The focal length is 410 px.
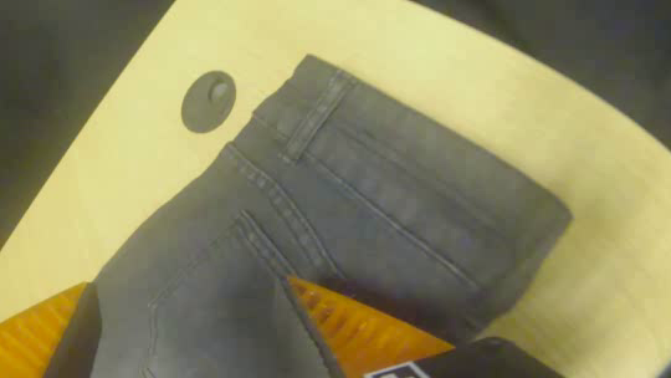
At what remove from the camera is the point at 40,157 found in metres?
0.44

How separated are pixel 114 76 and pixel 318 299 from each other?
1.512ft

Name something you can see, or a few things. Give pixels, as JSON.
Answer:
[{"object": "jeans", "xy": [364, 197]}]

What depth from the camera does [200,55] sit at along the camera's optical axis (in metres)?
0.31

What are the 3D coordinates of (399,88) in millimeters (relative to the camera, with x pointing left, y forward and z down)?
(-39, 223, -62)

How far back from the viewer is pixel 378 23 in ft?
0.78

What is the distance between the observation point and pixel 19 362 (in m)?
0.07

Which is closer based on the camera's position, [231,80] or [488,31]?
[231,80]

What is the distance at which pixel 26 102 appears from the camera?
1.220ft

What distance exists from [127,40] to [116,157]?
0.21 m

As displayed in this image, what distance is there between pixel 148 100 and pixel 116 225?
0.449ft

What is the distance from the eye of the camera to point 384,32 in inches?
9.23

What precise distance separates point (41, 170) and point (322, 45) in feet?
1.50

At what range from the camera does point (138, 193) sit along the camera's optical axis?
0.30 m

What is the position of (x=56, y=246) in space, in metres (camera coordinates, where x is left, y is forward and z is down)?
(0.282, 0.342, 0.083)

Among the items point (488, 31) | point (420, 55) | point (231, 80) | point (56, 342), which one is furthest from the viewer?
point (488, 31)

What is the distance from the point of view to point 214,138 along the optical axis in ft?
0.91

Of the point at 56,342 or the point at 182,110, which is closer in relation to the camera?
the point at 56,342
